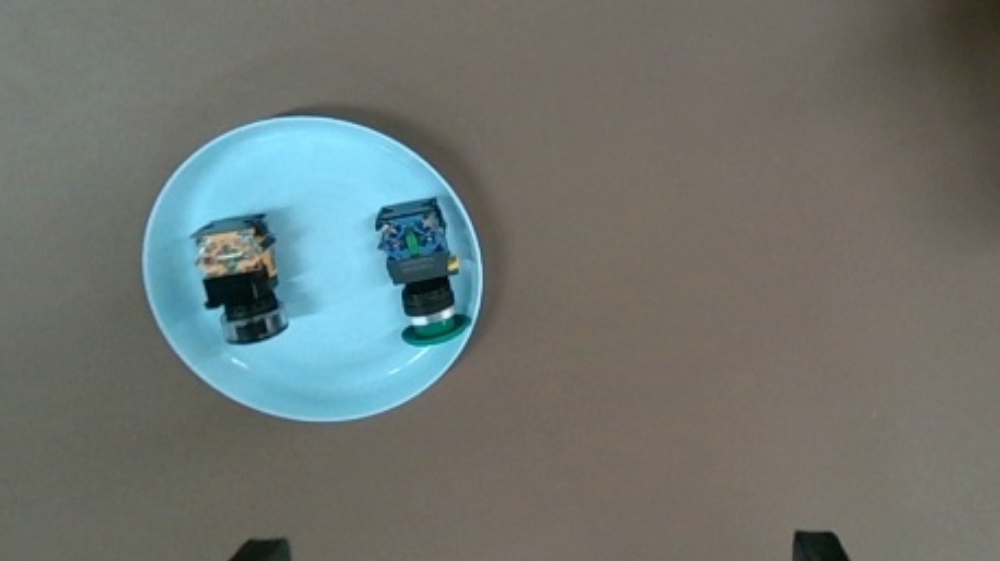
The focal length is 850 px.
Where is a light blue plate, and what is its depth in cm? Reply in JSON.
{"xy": [319, 173], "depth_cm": 47.0}
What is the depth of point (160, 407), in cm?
50.6
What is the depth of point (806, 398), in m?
0.557
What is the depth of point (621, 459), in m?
0.555
